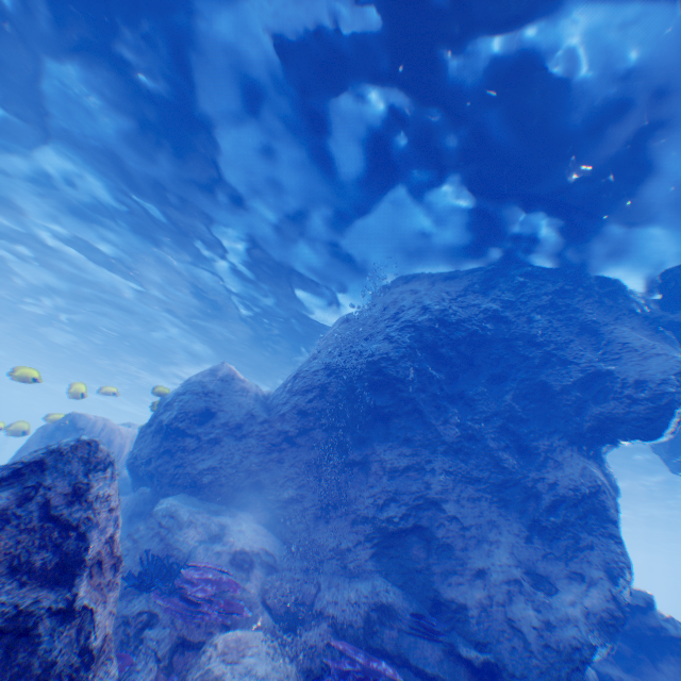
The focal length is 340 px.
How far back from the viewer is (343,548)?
745 cm

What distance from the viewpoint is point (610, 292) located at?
9.64m

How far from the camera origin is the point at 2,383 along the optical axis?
1946 inches

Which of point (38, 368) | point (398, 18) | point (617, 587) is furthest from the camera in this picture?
point (38, 368)

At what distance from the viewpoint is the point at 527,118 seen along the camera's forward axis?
685 centimetres

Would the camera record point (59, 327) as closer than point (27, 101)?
No

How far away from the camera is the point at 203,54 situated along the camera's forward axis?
7.16 metres

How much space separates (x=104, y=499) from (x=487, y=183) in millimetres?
9554

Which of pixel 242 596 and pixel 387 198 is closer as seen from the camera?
pixel 242 596

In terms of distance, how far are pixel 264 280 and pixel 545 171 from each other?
9.74 m

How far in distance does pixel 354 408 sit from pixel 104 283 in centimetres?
1493

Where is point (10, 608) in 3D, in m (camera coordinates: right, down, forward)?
(-3.13, 2.54, 3.23)

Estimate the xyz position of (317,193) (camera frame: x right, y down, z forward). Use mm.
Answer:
(-637, -4102, 9477)

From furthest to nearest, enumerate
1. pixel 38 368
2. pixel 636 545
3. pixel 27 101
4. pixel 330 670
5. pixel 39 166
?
pixel 636 545, pixel 38 368, pixel 39 166, pixel 27 101, pixel 330 670

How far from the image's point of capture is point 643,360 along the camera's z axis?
805 cm

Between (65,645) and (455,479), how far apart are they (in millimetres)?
7252

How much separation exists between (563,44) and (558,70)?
15.3 inches

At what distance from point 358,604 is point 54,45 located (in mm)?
13529

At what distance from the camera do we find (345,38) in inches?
252

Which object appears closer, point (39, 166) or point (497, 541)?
point (497, 541)

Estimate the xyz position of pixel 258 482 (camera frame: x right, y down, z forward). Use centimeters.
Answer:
(-206, 355, 850)

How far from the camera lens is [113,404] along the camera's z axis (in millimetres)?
44344

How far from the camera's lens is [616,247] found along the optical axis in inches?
349
